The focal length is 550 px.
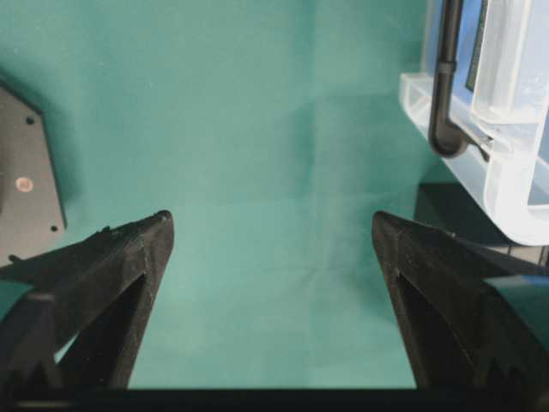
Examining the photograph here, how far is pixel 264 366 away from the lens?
483 millimetres

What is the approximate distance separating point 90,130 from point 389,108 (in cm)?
20.5

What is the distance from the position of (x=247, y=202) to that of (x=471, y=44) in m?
0.187

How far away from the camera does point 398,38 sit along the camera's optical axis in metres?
0.354

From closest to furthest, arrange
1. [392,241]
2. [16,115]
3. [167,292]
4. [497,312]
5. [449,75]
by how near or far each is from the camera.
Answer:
[497,312] → [392,241] → [449,75] → [16,115] → [167,292]

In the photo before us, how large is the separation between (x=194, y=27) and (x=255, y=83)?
5.3cm

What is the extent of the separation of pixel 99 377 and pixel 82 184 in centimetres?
28.5

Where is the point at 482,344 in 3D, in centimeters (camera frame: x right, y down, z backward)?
(3.9, 2.5, -9.7)

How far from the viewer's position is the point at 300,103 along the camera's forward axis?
14.57 inches

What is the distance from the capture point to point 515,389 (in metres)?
0.088

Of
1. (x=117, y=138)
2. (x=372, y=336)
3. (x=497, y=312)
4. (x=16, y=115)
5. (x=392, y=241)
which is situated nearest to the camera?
(x=497, y=312)

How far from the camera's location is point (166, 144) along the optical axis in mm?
377

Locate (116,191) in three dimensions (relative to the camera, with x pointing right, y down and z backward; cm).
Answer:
(-10.7, -0.7, -39.2)

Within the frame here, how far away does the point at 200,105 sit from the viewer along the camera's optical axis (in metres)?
0.366

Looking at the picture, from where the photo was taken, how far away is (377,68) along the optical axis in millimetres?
363

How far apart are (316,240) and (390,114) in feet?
0.366

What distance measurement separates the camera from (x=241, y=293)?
0.442 m

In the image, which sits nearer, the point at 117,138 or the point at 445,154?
the point at 445,154

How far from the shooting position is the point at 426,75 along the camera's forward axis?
1.165 ft

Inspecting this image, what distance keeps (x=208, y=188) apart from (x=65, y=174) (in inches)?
3.93

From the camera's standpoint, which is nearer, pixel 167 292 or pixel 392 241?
pixel 392 241

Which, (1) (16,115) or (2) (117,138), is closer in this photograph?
(1) (16,115)

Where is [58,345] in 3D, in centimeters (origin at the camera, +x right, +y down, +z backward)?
(-3.5, 2.4, -9.2)
